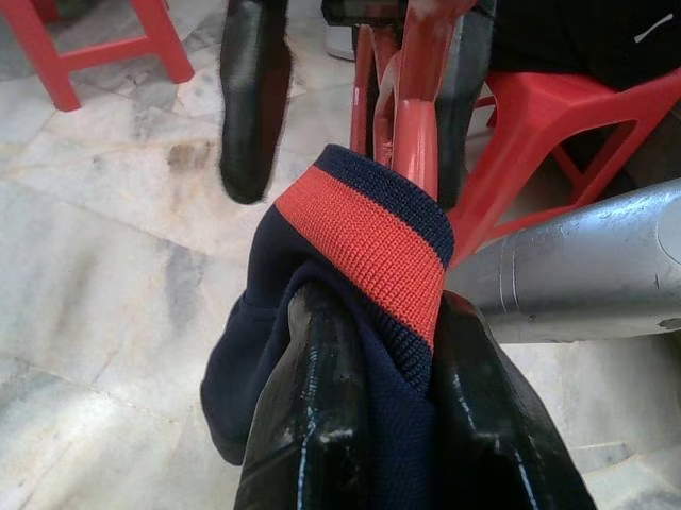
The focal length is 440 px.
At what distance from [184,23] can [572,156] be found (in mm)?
998

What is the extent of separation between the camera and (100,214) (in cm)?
87.2

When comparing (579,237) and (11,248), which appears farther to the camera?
(11,248)

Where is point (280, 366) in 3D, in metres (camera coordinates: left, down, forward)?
(0.010, 0.017, 0.068)

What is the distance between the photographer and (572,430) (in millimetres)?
752

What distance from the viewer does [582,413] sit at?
0.77 meters

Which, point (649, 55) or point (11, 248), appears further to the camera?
point (11, 248)

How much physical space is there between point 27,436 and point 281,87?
82.7 centimetres

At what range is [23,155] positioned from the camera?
91.3cm

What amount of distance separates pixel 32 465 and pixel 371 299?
86.1 cm

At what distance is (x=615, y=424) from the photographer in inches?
30.04

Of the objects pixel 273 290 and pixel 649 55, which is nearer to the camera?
pixel 273 290

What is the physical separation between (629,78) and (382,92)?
563 mm

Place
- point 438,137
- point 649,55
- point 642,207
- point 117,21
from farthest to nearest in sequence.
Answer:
point 117,21, point 649,55, point 642,207, point 438,137

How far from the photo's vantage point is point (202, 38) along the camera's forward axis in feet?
3.60

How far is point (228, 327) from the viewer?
13.9 cm

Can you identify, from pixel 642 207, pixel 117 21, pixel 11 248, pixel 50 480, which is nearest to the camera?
pixel 642 207

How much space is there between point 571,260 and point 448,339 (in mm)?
237

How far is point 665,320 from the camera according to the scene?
0.24m

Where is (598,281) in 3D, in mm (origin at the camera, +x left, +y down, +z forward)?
(-153, 15, 256)

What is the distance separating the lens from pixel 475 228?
0.77m

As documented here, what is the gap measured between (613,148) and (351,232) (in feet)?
2.53

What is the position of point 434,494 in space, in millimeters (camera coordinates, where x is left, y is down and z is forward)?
(-13, 34, 60)
